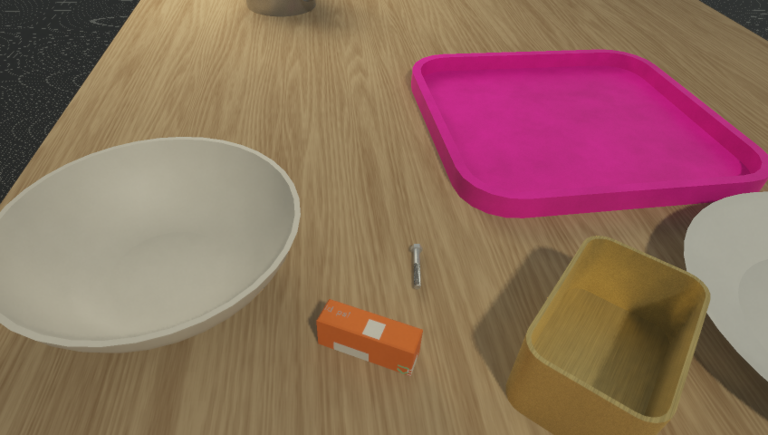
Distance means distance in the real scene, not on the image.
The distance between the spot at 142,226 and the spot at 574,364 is 26.1 cm.
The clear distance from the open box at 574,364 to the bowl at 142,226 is 11.7 cm.
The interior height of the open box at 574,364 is 4.1 cm.
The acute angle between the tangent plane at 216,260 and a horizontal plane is 0 degrees.
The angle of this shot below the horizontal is 42 degrees.
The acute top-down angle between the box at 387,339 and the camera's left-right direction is 20 degrees.
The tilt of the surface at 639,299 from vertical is 0 degrees.
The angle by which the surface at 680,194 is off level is 90 degrees.
